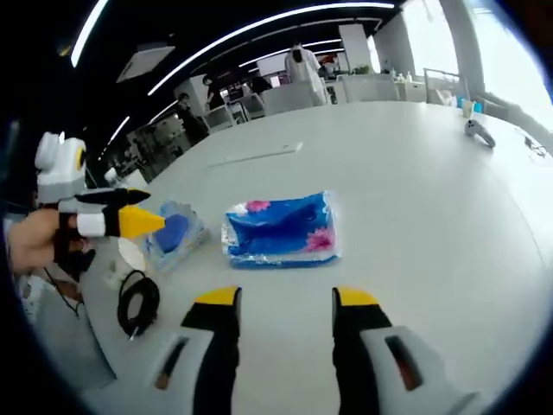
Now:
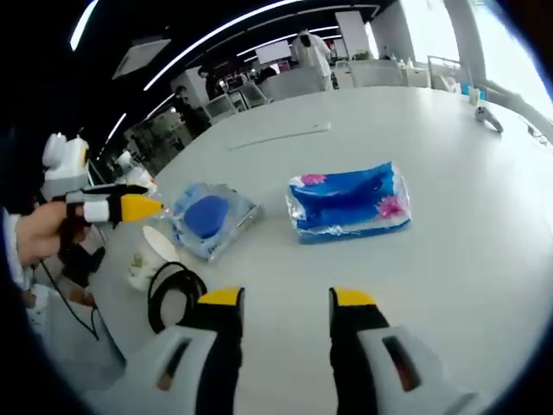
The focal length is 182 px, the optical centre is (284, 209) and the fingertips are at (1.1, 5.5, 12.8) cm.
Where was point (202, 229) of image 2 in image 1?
[166, 244]
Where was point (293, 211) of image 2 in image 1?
[225, 238]
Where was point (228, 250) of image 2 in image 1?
[177, 267]
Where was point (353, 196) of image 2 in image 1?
[282, 227]
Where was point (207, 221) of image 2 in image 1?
[171, 237]
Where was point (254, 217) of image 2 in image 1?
[200, 239]
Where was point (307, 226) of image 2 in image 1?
[238, 252]
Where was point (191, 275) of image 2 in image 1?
[152, 283]
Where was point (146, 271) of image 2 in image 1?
[118, 275]
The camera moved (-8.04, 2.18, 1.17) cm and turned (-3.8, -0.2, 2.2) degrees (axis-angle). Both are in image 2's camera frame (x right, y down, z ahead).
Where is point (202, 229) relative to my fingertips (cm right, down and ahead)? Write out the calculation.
Match in image 1: (166, 244)
Lens distortion: too large to triangulate
Estimated depth ≈ 25.8 cm
Right of the camera ≈ -12.6 cm
Down from the camera ≈ 3.1 cm
From the fingertips = (right, down, depth) - fingertips = (-12.6, 3.1, 25.8) - (1.1, 5.5, 12.8) = (-13.7, -2.4, 13.0) cm
Would the fingertips close on that exact spot? no
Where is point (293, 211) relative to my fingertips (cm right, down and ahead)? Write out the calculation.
Match in image 1: (225, 238)
Lens distortion: small
Corrected for the turn = (225, 238) rotated by (3.8, 0.2, -2.2) degrees = (227, 228)
Disparity in x = 227 - 293 = -66 px
Pixels from centre = 227 - 284 = -57 px
Depth = (focal length · move right - pixels from centre · move ahead) / disparity = (182 · (-8.04) - (-57) · 1.17) / (-66) = (-1463.28 - (-66.69)) / (-66) = -1396.59 / (-66) = 21.2 cm
Right of the camera = (x - centre x) · depth / focal length = (293 - 284) · 21.2 / 182 = 1.0 cm
Down from the camera = (y - centre y) · depth / focal length = (211 - 209) · 21.2 / 182 = 0.2 cm
From the fingertips = (right, down, depth) - fingertips = (1.0, 0.2, 21.2) - (1.1, 5.5, 12.8) = (-0.1, -5.3, 8.4) cm
Would the fingertips close on that exact spot? no
